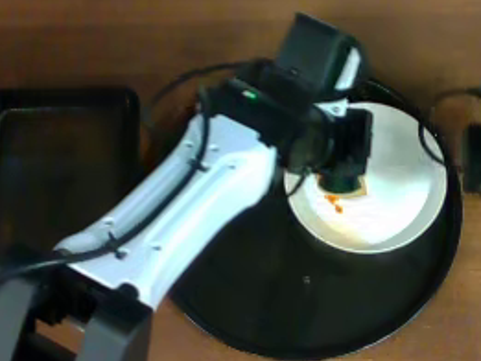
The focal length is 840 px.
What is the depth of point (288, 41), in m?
0.675
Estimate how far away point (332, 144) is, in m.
0.767
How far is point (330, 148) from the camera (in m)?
0.767
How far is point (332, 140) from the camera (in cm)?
76.4
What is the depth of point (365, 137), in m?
0.780
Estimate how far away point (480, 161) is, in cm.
81.6
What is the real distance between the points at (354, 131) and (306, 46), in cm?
13.6
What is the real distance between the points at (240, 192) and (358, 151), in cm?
21.4
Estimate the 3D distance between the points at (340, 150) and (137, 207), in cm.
29.9
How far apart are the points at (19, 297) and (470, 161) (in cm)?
47.4
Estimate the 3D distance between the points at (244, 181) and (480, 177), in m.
0.305
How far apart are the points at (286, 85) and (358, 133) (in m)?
0.128
